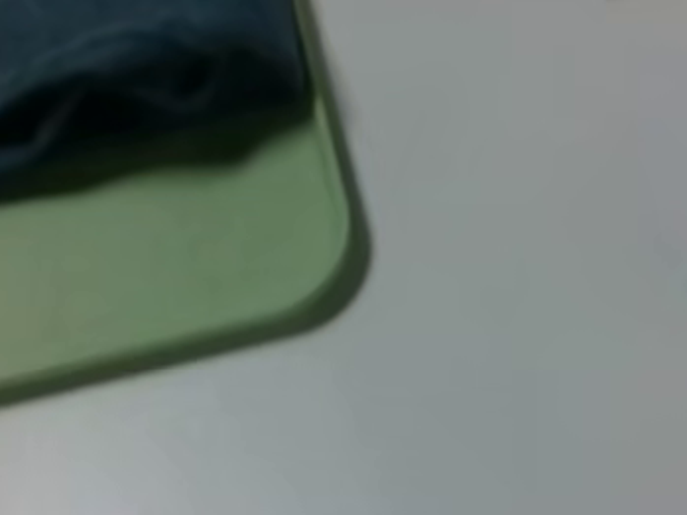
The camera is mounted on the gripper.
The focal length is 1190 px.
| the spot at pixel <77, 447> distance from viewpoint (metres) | 0.392 |
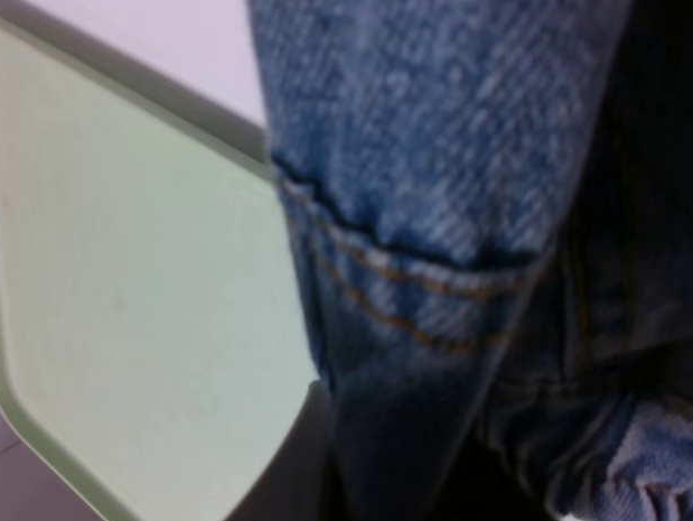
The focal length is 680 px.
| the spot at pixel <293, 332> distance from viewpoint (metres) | 0.242 |
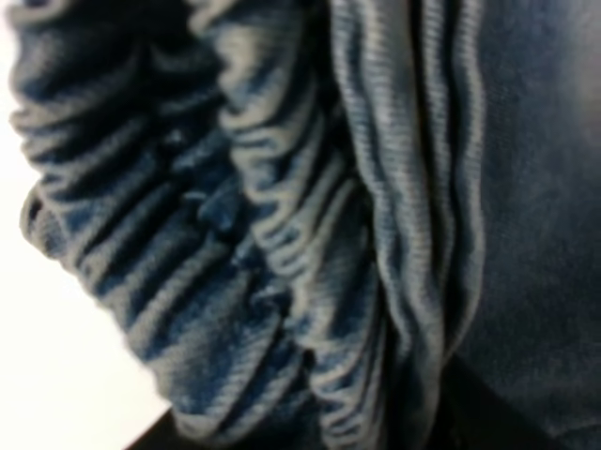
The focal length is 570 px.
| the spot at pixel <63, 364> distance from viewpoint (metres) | 0.165 |
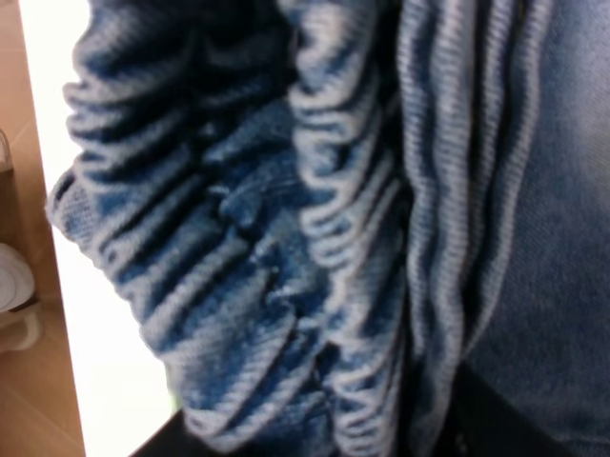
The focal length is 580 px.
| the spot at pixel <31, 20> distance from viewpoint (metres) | 0.206 |
